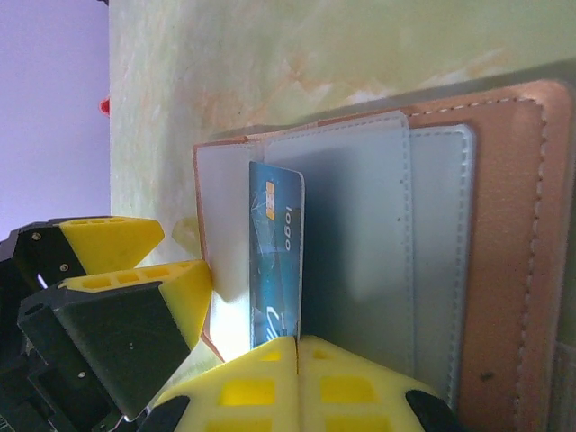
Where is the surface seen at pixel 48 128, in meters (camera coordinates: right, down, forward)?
(-0.385, -0.140, 0.550)

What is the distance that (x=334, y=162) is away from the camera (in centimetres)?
9.7

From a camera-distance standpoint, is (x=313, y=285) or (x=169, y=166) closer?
(x=313, y=285)

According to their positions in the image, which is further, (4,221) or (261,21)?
(4,221)

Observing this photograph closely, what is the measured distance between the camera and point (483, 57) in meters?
0.065

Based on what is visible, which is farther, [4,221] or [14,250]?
[4,221]

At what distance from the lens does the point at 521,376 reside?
0.061 meters

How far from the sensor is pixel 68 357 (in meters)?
0.128

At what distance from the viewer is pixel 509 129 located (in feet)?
0.203

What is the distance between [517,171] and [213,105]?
0.149 meters

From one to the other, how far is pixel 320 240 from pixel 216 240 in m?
0.077

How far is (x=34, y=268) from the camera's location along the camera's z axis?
0.210m

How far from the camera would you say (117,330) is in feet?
0.432

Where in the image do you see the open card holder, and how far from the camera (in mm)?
(513,271), 62 mm

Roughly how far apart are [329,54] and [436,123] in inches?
1.76

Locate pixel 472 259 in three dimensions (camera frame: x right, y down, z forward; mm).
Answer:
(35, 8, 68)

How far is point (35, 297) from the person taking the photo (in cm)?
13.2

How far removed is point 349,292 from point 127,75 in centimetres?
39.9

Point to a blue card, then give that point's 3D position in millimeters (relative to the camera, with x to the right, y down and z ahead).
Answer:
(274,261), at (-5, 14, 107)
